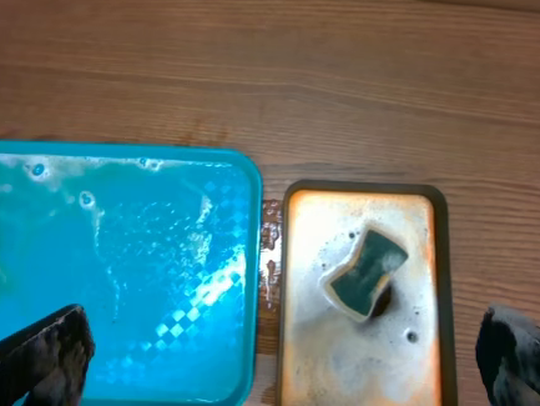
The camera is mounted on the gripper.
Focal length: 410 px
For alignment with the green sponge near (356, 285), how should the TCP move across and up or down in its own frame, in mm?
79 mm to the right, 217 mm down.
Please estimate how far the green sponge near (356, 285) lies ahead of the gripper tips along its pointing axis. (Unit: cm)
~28.3 cm.
